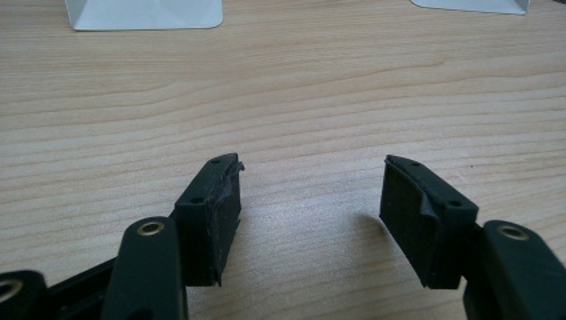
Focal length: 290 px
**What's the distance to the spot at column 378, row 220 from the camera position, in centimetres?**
Somewhere near 11.0 centimetres.

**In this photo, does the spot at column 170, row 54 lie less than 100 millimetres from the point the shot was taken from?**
nope

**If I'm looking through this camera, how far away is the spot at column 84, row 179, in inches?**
I'd estimate 4.4 inches.

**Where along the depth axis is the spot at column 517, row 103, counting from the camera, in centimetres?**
Looks like 15.5 centimetres.

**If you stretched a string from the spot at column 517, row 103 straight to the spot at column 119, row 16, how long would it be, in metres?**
Straight line: 0.235 metres.

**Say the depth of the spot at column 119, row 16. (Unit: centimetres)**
Somewhere near 17.7 centimetres.

